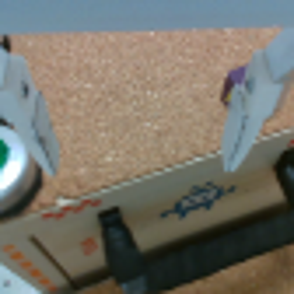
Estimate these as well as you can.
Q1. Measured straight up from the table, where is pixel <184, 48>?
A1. about 0 millimetres

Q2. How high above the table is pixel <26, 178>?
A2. about 19 millimetres

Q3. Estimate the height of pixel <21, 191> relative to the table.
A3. about 17 millimetres

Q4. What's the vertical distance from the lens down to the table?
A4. about 269 millimetres

